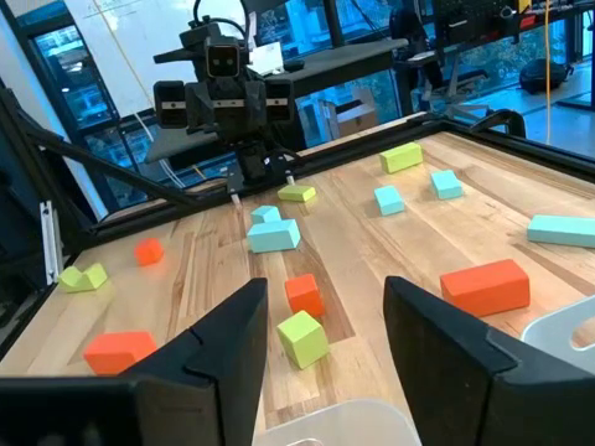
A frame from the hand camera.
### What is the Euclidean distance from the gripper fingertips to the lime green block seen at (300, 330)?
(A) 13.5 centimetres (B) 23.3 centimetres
B

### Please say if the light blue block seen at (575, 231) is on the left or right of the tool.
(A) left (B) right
B

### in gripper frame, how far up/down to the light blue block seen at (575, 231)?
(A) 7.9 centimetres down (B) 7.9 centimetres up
A

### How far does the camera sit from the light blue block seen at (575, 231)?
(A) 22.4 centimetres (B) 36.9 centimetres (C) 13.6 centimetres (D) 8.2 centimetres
B

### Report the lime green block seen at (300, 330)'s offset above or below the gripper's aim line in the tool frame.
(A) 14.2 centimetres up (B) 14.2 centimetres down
B

